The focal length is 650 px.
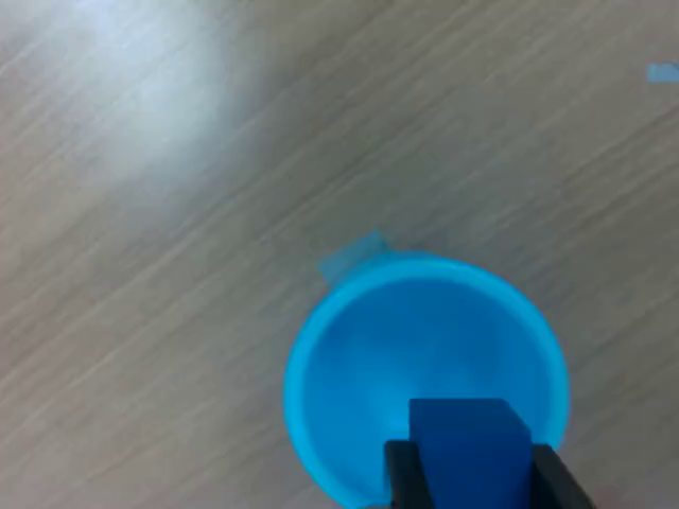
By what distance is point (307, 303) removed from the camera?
301 mm

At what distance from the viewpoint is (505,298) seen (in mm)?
220

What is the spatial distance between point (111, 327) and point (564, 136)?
223 mm

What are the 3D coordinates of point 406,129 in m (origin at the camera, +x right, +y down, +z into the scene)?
(0.030, -0.056, 0.287)

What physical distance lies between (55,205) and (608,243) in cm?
24.9

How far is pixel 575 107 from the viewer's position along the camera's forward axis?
284 mm

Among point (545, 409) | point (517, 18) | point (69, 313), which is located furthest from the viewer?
point (69, 313)

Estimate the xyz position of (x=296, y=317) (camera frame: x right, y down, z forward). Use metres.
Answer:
(-0.020, 0.029, 0.302)

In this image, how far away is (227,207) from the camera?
294 mm

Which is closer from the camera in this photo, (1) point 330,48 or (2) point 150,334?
(1) point 330,48

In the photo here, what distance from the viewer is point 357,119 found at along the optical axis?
28.7 centimetres

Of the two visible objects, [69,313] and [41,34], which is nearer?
[41,34]

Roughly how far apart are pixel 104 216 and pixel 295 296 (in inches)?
3.69

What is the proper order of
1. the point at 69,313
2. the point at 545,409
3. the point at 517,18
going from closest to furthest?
the point at 545,409 < the point at 517,18 < the point at 69,313

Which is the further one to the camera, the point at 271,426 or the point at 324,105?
the point at 271,426

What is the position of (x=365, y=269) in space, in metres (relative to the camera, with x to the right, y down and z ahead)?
(0.010, 0.005, 0.233)

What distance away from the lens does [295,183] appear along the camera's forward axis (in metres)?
0.292

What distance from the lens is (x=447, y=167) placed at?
28.9cm

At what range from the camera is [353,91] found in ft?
0.935

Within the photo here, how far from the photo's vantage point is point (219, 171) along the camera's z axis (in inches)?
11.49

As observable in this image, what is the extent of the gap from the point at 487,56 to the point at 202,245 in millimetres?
151

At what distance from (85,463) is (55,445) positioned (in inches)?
0.65

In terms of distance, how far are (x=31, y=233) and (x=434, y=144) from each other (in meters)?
0.187
